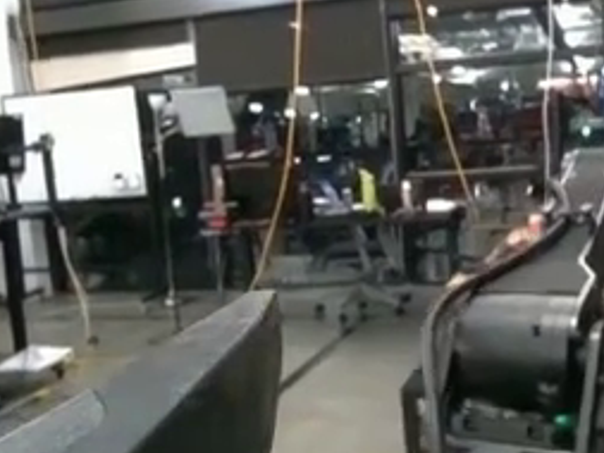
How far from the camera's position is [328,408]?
3.573 metres

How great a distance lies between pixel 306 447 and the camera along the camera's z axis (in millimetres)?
3192

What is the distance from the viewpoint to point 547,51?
4.655 m

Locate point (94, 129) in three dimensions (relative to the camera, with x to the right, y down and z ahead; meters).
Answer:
(-1.196, -0.572, 4.704)

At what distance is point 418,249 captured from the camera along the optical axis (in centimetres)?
483.8

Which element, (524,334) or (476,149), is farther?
(476,149)

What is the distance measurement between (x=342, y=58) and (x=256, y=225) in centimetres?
125.8

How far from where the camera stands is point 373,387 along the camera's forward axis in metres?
3.753

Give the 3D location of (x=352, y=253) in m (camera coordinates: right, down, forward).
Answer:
(0.353, 0.181, 5.196)

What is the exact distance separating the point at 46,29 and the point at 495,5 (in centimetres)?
312.7

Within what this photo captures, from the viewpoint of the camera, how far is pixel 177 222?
193.38 inches

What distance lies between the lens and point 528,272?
1.269 ft

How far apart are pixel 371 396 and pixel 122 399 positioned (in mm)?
3677

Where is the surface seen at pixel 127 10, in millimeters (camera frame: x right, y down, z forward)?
(-1174, -1488, 5441)

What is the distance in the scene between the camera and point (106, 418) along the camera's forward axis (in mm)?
70

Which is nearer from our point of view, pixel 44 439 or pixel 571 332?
pixel 44 439

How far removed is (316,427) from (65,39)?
11.640ft

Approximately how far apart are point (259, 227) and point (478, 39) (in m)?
1.814

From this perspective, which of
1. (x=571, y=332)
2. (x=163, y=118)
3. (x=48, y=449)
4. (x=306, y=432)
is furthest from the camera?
(x=163, y=118)

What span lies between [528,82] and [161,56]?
248.9 centimetres

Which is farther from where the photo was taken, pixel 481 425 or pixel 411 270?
pixel 411 270

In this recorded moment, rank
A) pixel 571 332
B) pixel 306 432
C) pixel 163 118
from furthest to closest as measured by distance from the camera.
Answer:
pixel 163 118 → pixel 306 432 → pixel 571 332

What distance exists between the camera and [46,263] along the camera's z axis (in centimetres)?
552.4
